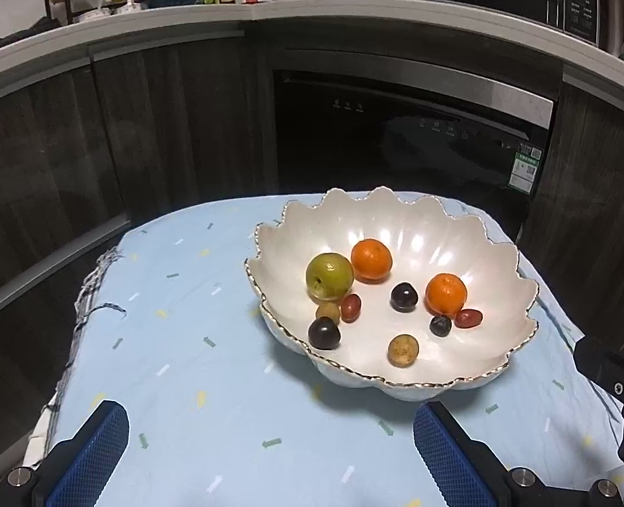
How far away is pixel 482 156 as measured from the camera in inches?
21.58

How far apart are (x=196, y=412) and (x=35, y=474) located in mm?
212

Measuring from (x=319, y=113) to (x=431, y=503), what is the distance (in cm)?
71.9

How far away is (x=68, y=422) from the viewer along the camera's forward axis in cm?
21.3

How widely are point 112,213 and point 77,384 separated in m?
0.43

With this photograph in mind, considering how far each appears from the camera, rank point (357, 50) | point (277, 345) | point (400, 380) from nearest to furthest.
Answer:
point (400, 380) < point (277, 345) < point (357, 50)

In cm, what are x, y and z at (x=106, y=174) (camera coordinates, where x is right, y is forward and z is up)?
(-36.9, 55.0, 16.0)

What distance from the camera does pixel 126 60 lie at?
19.15 inches

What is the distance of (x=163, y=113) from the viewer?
599mm

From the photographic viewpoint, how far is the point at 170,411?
0.24m

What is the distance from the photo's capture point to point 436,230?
0.41 meters

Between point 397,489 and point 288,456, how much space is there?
3.36 inches

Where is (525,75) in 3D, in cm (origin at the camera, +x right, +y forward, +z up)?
(34.7, 42.7, 29.6)

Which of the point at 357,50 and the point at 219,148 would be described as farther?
the point at 219,148

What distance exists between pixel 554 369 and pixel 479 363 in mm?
112

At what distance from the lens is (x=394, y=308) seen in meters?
0.35

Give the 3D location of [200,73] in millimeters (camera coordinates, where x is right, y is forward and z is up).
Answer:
(-215, 629, 384)

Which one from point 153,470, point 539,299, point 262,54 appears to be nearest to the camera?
point 153,470

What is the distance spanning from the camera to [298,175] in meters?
0.85

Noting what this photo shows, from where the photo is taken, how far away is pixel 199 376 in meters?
0.28

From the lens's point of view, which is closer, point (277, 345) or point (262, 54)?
point (277, 345)

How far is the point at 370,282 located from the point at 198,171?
0.52 meters

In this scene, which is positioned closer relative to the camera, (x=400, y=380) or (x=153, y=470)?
(x=153, y=470)
